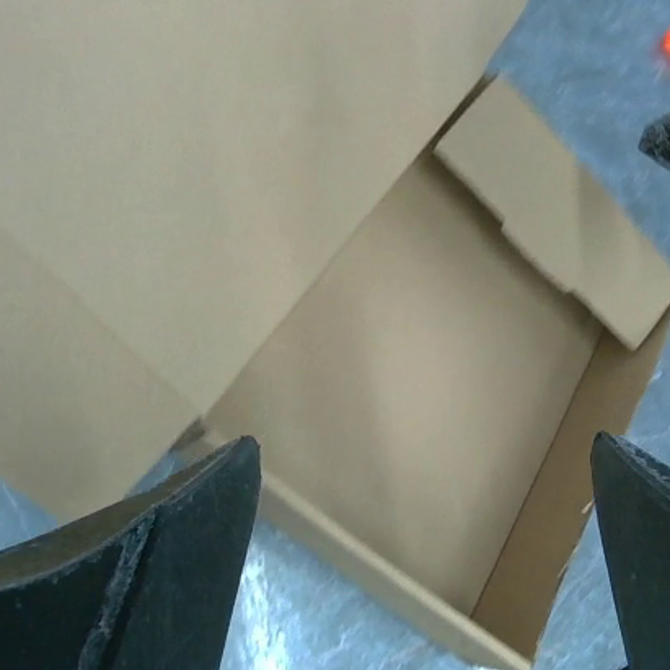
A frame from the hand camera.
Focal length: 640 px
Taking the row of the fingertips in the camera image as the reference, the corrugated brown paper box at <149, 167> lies above it.
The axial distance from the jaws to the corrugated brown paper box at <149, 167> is 11.1 cm.
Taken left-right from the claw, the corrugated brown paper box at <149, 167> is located 9.5 cm to the left.
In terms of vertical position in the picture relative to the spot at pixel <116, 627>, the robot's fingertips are further up.
